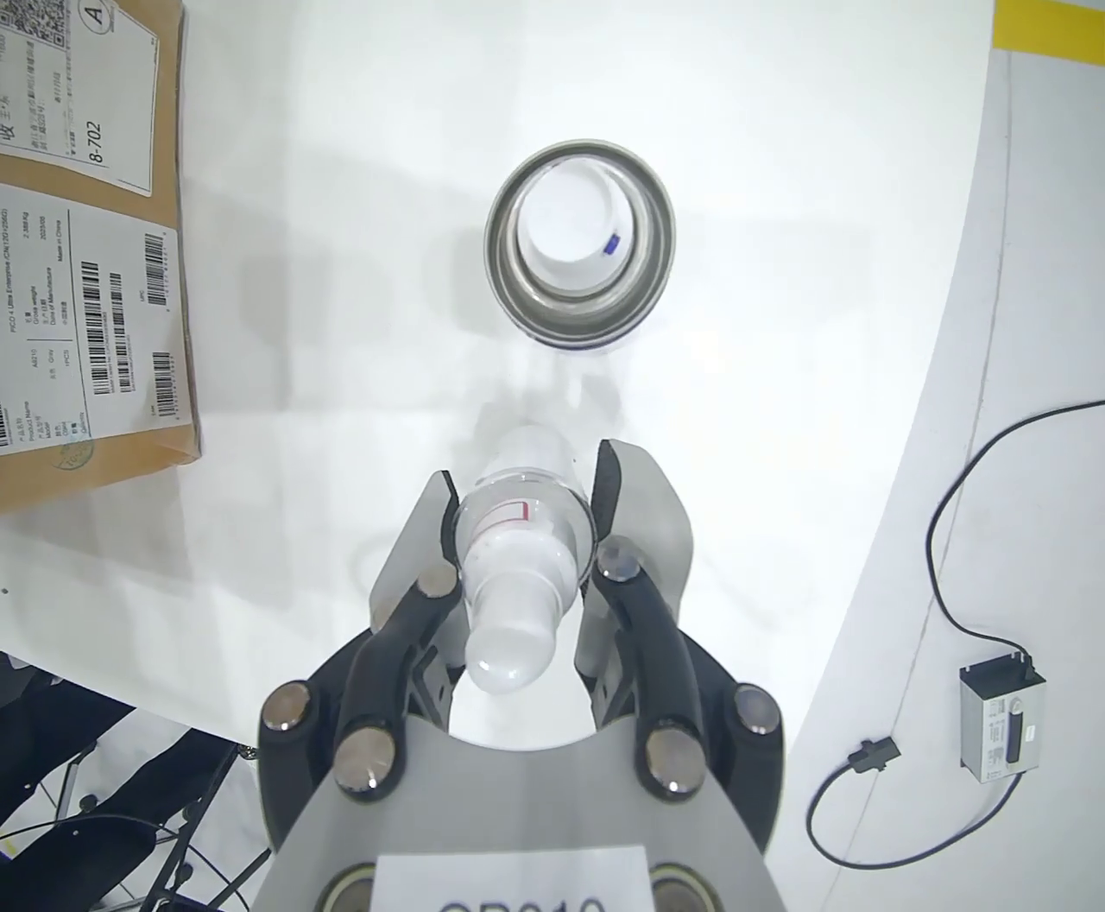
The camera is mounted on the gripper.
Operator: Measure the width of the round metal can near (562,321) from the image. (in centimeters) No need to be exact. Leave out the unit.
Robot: 4
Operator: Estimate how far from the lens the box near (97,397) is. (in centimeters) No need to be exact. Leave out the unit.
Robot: 18
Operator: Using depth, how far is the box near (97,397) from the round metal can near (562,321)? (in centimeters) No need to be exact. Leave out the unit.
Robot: 22
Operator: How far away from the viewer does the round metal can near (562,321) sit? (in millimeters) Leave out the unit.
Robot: 93
